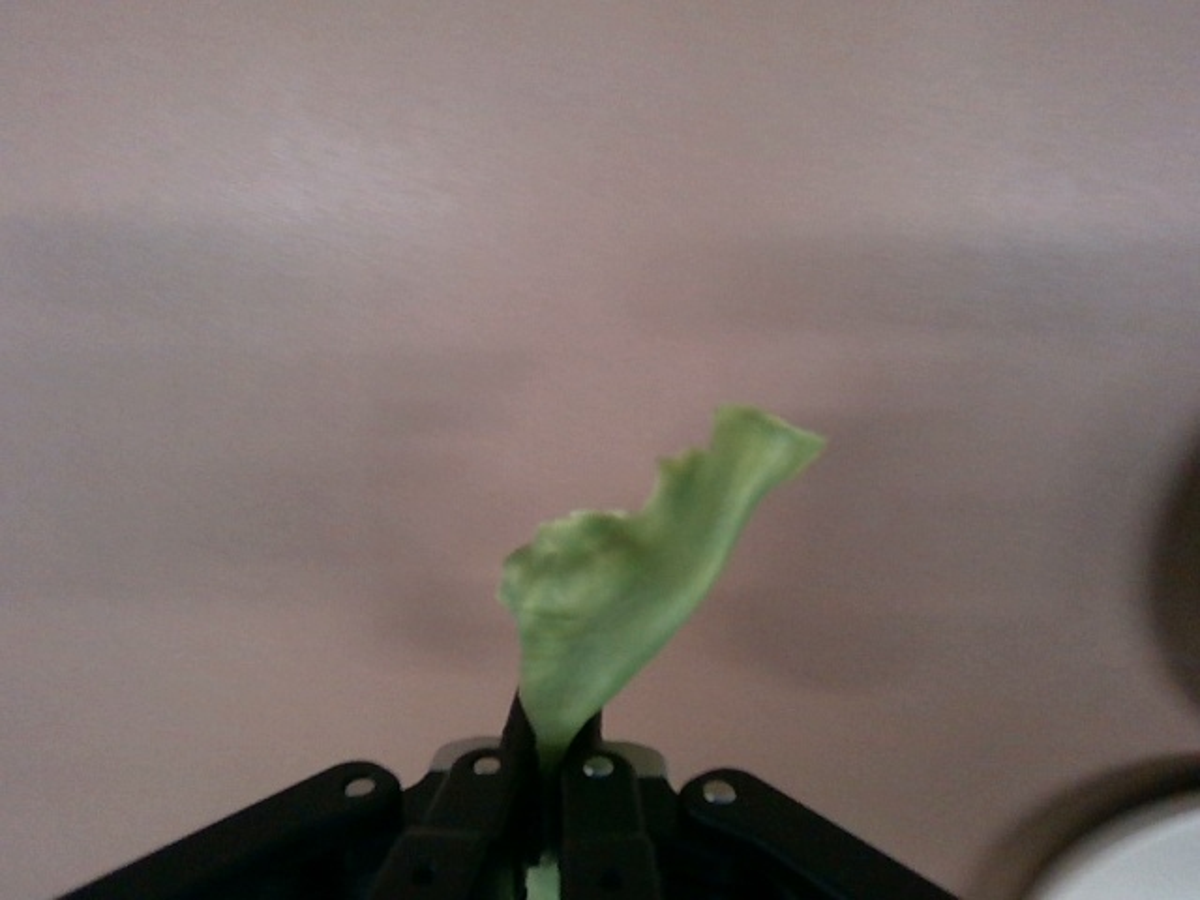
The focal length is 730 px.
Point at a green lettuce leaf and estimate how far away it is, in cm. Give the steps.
Pixel: (602, 589)
Opposite edges: (520, 675), (757, 409)
Size in pixels = √((757 − 520)² + (675 − 409)²) = 356 px
Real size ≈ 7.0 cm
Distance = focal length × real size ÷ size in pixels = 730 × 7.0 ÷ 356 = 14.4 cm
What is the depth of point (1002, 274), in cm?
24.7
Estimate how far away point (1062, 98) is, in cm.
23.0
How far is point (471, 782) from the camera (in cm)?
11.5
